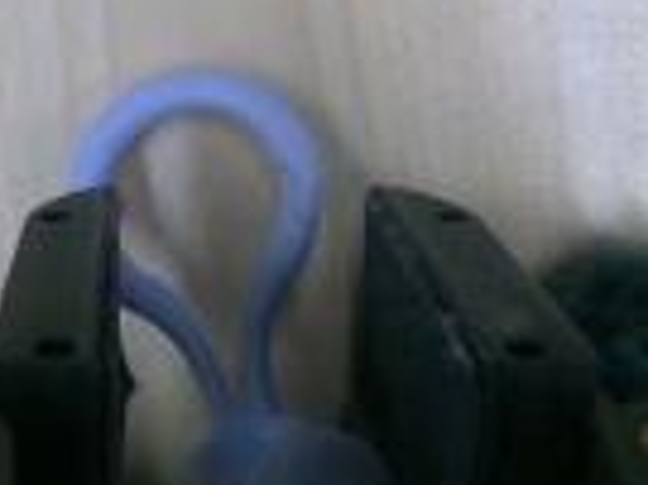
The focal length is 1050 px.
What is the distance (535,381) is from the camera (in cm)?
7.2

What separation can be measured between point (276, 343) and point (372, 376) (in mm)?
22

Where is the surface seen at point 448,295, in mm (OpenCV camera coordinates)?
(9, 4, 80)

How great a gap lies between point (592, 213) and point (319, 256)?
2.9cm

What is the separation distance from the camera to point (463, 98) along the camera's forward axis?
0.368 ft

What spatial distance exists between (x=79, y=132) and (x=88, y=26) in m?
0.012

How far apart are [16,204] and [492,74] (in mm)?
54

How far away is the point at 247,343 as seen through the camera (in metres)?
0.112

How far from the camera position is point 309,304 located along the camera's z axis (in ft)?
0.389

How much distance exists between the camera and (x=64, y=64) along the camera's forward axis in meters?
0.113

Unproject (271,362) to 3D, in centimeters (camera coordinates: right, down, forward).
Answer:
(-0.6, 1.3, 11.3)

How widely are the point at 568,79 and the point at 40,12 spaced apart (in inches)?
2.23

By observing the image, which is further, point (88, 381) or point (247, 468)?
point (247, 468)

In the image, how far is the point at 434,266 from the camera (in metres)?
0.084

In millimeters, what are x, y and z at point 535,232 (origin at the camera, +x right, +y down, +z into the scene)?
(21, -1, 112)

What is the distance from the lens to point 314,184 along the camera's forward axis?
11.4cm

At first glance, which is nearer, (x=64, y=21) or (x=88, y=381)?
(x=88, y=381)

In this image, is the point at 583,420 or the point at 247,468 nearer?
the point at 583,420

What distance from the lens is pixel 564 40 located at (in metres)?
0.110

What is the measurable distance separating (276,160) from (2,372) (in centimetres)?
5.0

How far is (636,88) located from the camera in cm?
11.1
